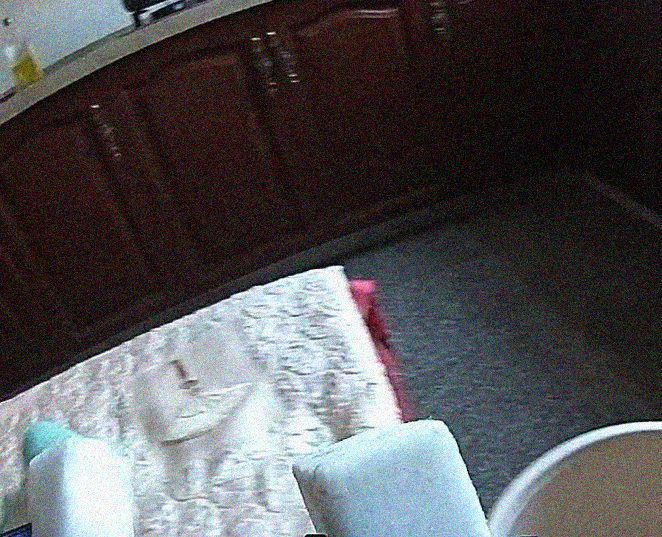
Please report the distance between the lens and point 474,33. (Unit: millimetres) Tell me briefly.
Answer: About 1368 mm.
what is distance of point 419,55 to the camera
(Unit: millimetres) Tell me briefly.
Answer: Roughly 1368 mm.
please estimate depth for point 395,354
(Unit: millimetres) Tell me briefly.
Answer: Estimated at 1199 mm.
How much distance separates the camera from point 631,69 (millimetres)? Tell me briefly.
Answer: Depth: 1197 mm.
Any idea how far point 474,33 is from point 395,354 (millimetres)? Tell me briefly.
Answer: approx 890 mm
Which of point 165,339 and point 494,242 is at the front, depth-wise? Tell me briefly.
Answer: Going with point 165,339.
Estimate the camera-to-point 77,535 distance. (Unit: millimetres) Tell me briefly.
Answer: That's 155 mm.
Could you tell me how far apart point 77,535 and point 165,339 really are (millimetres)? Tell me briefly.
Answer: It comes to 337 mm.
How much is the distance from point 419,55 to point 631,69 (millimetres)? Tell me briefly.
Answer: ~539 mm
